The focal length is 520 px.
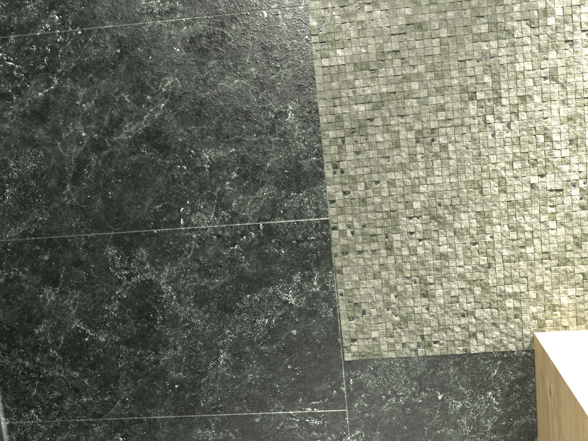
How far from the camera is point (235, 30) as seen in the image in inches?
54.7

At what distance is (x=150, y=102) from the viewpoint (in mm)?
1468

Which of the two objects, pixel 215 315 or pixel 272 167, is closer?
pixel 272 167

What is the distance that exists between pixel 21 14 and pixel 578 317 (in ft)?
5.54

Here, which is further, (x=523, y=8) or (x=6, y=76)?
(x=6, y=76)

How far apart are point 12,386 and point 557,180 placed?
5.46 ft

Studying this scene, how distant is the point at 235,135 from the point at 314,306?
0.51m

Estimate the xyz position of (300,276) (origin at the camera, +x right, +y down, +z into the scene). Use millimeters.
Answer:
(19, 154, 1443)

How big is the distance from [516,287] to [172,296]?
95 centimetres

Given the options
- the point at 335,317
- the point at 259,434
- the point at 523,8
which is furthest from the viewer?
the point at 259,434

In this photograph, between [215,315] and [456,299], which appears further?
[215,315]

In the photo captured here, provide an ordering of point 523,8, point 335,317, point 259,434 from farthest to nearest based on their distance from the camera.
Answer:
1. point 259,434
2. point 335,317
3. point 523,8

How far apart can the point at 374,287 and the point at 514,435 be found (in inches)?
22.5

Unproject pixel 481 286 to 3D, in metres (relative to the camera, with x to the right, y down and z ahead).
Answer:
(0.50, 0.18, 1.33)

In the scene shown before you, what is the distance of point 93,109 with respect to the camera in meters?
1.51

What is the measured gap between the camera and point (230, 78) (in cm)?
141

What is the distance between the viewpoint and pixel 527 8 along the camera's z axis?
1.21m

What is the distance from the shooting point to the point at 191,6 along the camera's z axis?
4.61 feet

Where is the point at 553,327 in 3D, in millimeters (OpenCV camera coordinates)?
(688, 286, 1303)

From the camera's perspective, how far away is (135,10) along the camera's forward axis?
56.7 inches

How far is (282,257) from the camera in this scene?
56.9 inches

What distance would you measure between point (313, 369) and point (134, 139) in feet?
2.63

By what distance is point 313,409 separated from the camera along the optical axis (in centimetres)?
149
